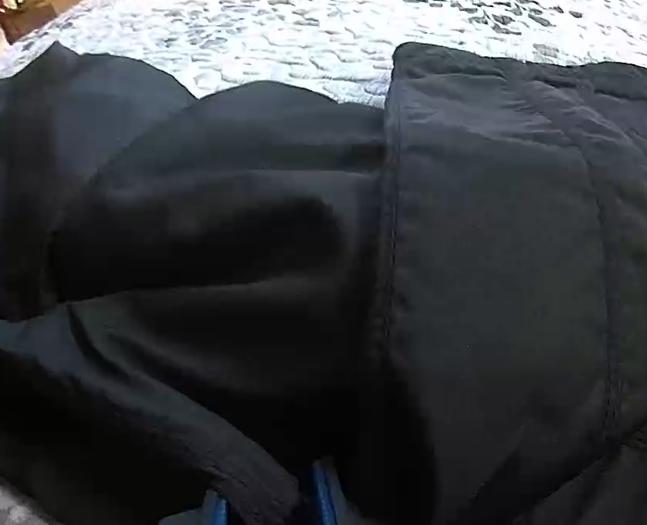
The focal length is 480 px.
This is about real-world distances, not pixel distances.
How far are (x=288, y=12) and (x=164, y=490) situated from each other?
0.47m

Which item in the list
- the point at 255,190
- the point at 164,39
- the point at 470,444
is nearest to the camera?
the point at 470,444

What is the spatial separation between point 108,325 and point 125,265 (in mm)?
25

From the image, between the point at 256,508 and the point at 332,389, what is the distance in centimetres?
3.3

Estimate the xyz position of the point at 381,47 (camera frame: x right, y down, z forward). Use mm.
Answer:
(49, -175, 360)

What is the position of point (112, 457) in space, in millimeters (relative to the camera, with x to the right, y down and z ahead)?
(-59, 54, 118)

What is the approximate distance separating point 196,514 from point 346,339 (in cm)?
5.2

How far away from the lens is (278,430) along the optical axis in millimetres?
113

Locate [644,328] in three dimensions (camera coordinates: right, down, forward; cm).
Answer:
(9.0, 1.4, 11.1)

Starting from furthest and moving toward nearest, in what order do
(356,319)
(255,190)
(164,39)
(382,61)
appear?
(164,39), (382,61), (255,190), (356,319)

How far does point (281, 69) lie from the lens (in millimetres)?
345

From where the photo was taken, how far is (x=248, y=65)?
0.36 m

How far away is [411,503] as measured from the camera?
0.09 m

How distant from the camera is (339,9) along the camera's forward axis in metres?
0.45

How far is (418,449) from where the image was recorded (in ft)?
0.30

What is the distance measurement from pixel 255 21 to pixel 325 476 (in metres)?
0.45

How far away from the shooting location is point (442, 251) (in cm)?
11.4

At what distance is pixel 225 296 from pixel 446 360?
0.190 feet

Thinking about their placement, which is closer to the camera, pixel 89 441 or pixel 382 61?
pixel 89 441

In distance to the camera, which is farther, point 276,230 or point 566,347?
point 276,230

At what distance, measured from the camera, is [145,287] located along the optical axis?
137 mm

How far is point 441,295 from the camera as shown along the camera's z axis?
0.351 feet
